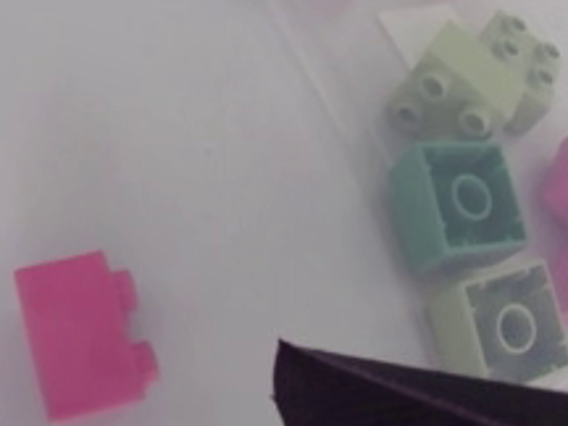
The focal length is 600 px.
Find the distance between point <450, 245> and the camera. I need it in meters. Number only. 0.16
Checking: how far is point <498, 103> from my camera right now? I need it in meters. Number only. 0.17
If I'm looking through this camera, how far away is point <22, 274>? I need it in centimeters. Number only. 11
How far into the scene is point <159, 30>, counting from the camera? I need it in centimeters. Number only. 18
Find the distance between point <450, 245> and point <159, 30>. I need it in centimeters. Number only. 11
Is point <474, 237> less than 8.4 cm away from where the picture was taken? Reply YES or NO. NO
